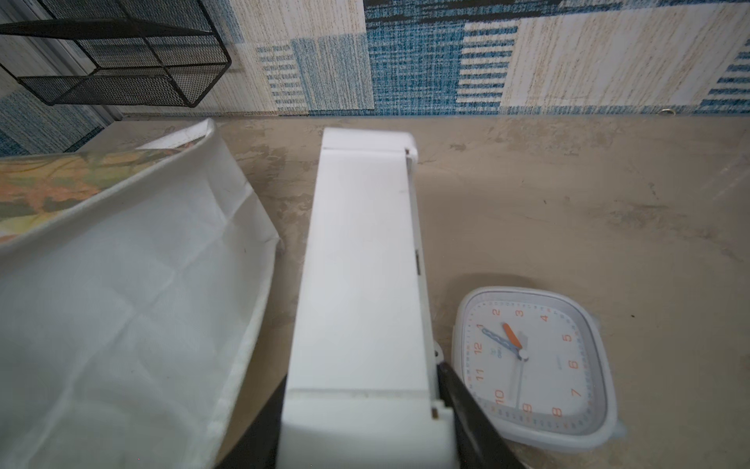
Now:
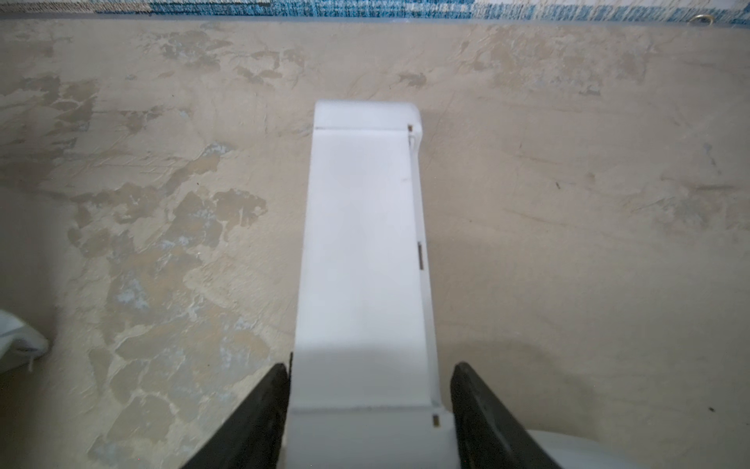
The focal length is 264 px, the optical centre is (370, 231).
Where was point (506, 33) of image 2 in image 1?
[518, 122]
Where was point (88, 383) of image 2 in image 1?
[290, 274]
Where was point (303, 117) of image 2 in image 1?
hidden
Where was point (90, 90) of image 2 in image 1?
[284, 152]
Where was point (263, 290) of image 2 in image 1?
hidden
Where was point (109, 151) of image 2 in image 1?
[294, 179]
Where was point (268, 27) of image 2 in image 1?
[375, 121]
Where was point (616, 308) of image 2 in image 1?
[576, 264]
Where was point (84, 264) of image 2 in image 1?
[285, 226]
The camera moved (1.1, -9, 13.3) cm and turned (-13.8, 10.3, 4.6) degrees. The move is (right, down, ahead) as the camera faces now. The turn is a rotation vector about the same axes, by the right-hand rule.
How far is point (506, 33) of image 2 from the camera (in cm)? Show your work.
In image 1: (518, 122)
Lens distortion: small, but non-square pixels can throw off triangulation
Estimated depth ~ 23.4 cm
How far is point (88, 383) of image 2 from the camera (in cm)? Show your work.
In image 1: (290, 274)
Lens distortion: small, but non-square pixels can throw off triangulation
Estimated depth ~ 13.8 cm
